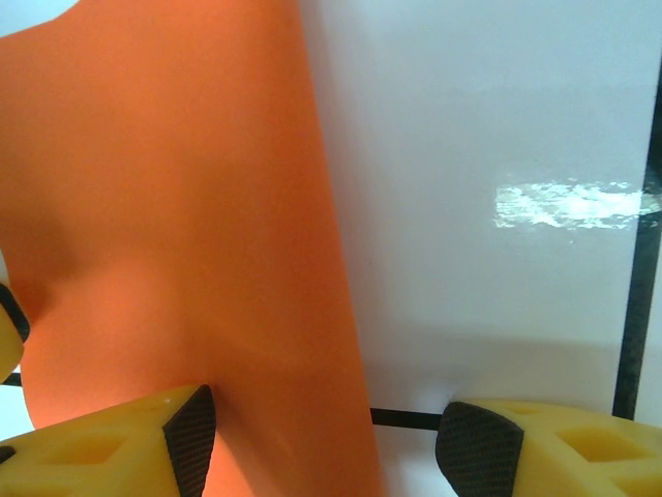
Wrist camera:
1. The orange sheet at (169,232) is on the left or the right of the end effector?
Left.
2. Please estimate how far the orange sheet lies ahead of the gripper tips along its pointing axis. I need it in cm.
1.5 centimeters.
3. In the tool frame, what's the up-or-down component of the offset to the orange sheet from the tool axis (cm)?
3.6 centimeters up.
